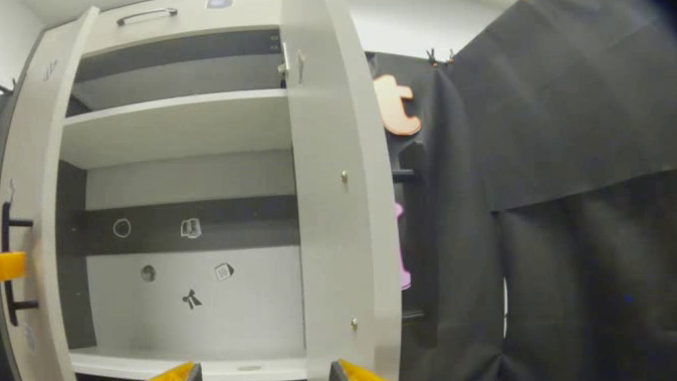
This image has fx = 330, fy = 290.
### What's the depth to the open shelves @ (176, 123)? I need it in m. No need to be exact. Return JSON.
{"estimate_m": 0.26}

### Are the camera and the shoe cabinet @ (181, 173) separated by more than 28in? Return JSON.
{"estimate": false}

